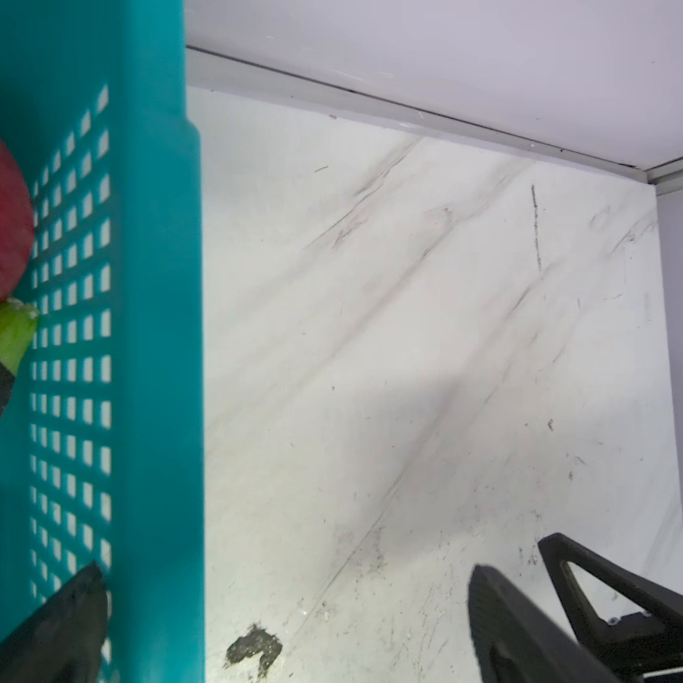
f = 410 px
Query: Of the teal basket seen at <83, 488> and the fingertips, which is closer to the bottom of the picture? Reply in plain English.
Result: The fingertips are nearer the bottom of the picture than the teal basket seen at <83, 488>.
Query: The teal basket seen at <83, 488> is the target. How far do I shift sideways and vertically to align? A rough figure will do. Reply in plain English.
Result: The gripper is lined up with the teal basket seen at <83, 488> once it moves 55 millimeters left and 9 millimeters up.
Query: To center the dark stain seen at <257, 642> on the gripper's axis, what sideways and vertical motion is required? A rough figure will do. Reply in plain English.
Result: Lining up the fingers on the dark stain seen at <257, 642> means moving them 17 millimeters left and 131 millimeters down.
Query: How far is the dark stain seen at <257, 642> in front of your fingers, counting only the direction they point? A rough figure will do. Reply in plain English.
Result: In the pointing direction, the distance still to close between the jaws and the dark stain seen at <257, 642> is 67 millimeters.
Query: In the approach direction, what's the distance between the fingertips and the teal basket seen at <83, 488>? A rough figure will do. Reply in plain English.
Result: Ignoring sideways offset, the teal basket seen at <83, 488> is ahead of the fingertips along the approach axis by 23 millimeters.
